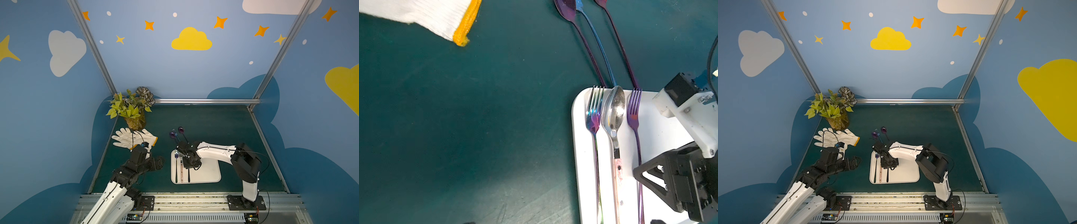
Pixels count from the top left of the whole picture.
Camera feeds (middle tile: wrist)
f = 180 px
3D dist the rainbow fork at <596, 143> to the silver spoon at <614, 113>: 1.8 inches
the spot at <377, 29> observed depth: 7.5 inches
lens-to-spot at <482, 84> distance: 8.3 inches
